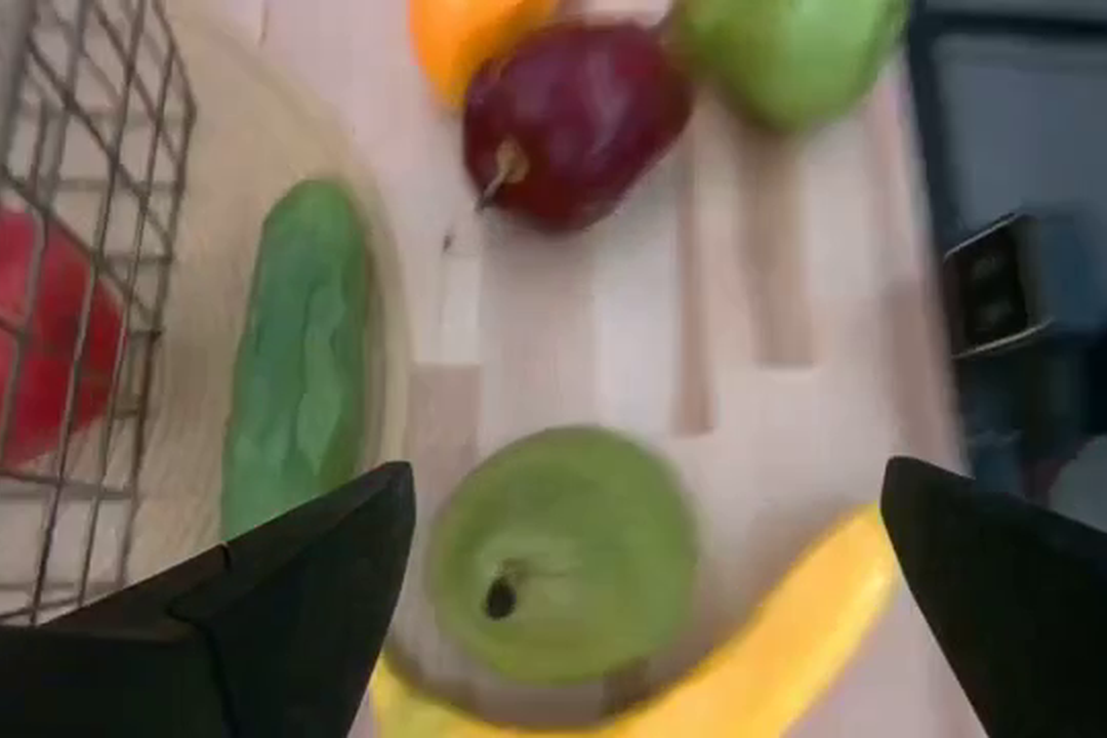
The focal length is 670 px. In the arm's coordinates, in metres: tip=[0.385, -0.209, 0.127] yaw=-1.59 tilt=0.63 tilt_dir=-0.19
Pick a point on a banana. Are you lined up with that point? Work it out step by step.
Banana: pixel (749, 657)
Where the gripper would land if lowered vertically: (597, 516)
Gap right in the image ≈ 0.051 m
Gap up in the image ≈ -0.040 m
Image right, in the arm's axes = (cos(yaw), sin(yaw)) = (cos(-1.59), sin(-1.59)) = (-0.019, -1.000)
Image up, in the arm's axes = (-sin(yaw), cos(yaw)) = (1.000, -0.019)
Move = gap right × image right + gap up × image up = 0.051 × (-0.019, -1.000) + (-0.040) × (1.000, -0.019) = (-0.041, -0.050) m
Goal = tip + move = (0.385, -0.209) + (-0.041, -0.050) = (0.344, -0.259) m
Distance to move = √((-0.041)² + (-0.050)²) = 0.065 m
Lined up (within 0.02 m)? 0.065 ≥ 0.02, so no
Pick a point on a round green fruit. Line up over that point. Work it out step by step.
Round green fruit: pixel (564, 554)
Where the gripper would land if lowered vertically: (597, 516)
Gap right in the image ≈ -0.009 m
Gap up in the image ≈ -0.010 m
Image right, in the arm's axes = (cos(yaw), sin(yaw)) = (cos(-1.59), sin(-1.59)) = (-0.019, -1.000)
Image up, in the arm's axes = (-sin(yaw), cos(yaw)) = (1.000, -0.019)
Move = gap right × image right + gap up × image up = -0.009 × (-0.019, -1.000) + (-0.010) × (1.000, -0.019) = (-0.010, 0.009) m
Goal = tip + move = (0.385, -0.209) + (-0.010, 0.009) = (0.375, -0.200) m
Distance to move = √((-0.010)² + 0.009²) = 0.013 m
Already lined up (within 0.02 m)? 0.013 < 0.02, so yes
